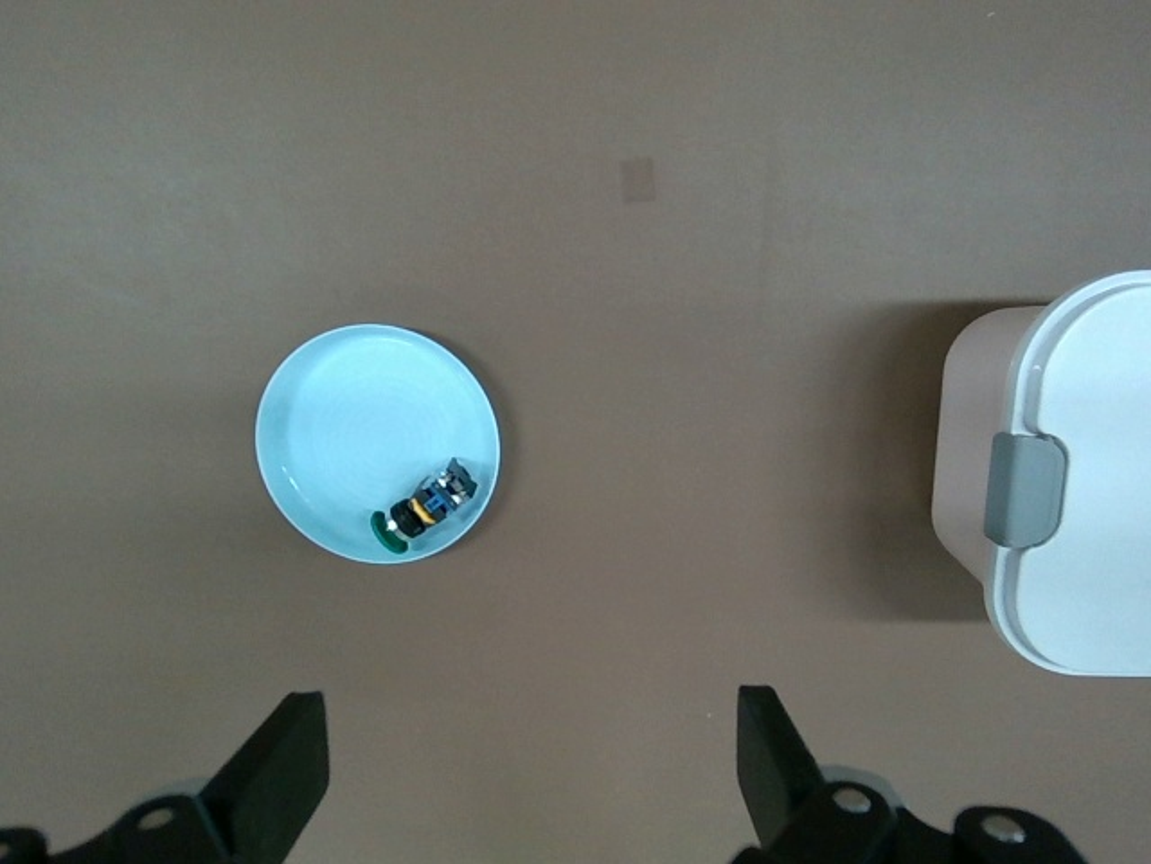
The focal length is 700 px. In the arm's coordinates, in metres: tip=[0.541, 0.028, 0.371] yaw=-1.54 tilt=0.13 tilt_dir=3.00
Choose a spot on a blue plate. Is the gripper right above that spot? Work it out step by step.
Blue plate: at (369, 409)
Going straight down, the gripper lands at: (579, 412)
Offset right in the image ≈ -0.161 m
Offset up in the image ≈ 0.005 m
Image right, in the arm's axes = (cos(yaw), sin(yaw)) = (cos(-1.54), sin(-1.54)) = (0.031, -1.000)
Image up, in the arm's axes = (-sin(yaw), cos(yaw)) = (1.000, 0.031)
Move = offset right × image right + offset up × image up = -0.161 × (0.031, -1.000) + 0.005 × (1.000, 0.031) = (0.000, 0.161) m
New position = tip + move = (0.541, 0.028) + (0.000, 0.161) = (0.541, 0.189) m
Distance to move = √(0.000² + 0.161²) = 0.161 m
Lined up (within 0.02 m)? 0.161 ≥ 0.02, so no
